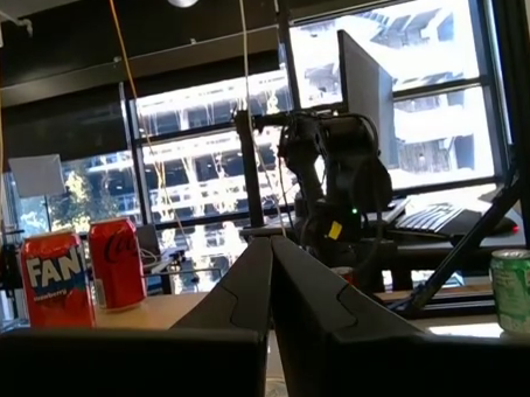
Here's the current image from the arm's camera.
Q1. How far must I push the gripper forward so the fingertips line up with the red can seen at column 114, row 244? Measure in millimetres. Leave out the unit.
A1. 353

Q2. what sideways move puts the gripper in line with the red can seen at column 114, row 244? Measure in millimetres. Leave out the unit. Positive means right.
A2. -156

